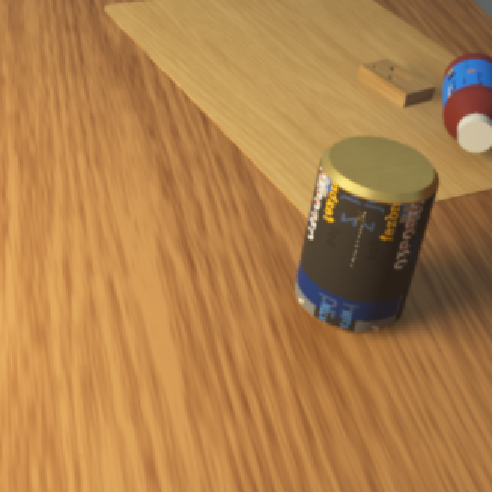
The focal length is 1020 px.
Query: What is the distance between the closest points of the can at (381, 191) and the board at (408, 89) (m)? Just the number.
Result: 0.260
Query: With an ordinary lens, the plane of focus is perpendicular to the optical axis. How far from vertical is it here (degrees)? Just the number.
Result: 36
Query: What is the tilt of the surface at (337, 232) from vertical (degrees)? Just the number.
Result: 0
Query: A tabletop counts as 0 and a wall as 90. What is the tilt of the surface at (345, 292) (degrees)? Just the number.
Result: 90
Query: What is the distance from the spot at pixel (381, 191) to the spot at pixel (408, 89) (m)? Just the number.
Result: 0.353
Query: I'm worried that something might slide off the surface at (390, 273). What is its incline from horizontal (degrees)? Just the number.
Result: 90
